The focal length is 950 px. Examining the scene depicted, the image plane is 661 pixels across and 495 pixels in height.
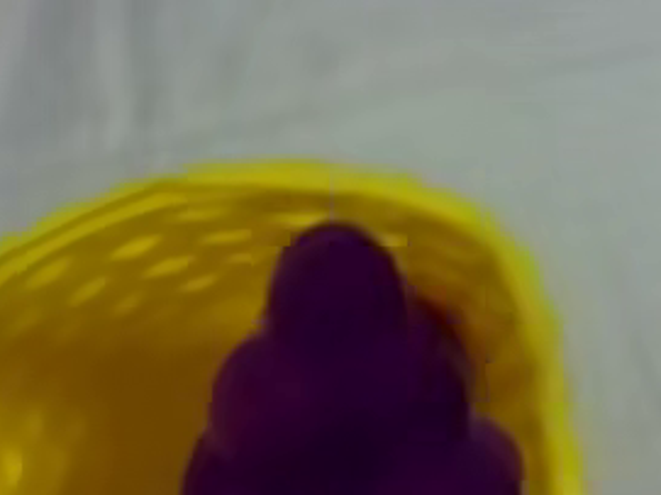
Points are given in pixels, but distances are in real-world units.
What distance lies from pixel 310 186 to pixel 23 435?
14.1 cm

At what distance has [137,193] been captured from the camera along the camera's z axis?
265mm

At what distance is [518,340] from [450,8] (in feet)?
0.60

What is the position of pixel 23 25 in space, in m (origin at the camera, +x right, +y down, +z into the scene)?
(-0.146, -0.107, 0.426)

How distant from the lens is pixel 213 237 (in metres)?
0.30

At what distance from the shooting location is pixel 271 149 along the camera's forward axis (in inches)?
15.03

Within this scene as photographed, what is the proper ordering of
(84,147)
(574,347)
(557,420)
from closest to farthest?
(557,420) → (574,347) → (84,147)

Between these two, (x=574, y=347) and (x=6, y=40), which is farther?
(x=6, y=40)

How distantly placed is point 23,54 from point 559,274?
0.26m

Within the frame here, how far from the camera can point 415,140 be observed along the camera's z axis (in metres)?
0.37

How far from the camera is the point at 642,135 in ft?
1.16

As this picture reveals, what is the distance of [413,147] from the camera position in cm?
37.0

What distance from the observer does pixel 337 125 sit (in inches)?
14.90

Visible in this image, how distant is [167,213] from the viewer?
27.9 cm

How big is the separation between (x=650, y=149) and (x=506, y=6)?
8.3cm

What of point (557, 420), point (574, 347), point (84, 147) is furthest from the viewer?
point (84, 147)

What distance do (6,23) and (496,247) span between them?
0.29m

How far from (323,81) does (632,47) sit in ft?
0.41

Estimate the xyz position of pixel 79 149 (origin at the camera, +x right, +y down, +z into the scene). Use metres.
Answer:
(-0.110, -0.044, 0.404)

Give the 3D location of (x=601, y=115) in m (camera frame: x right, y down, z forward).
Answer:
(0.105, -0.053, 0.358)

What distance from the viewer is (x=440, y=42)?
377mm

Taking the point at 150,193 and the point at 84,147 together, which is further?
the point at 84,147

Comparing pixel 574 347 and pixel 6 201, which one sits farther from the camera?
pixel 6 201
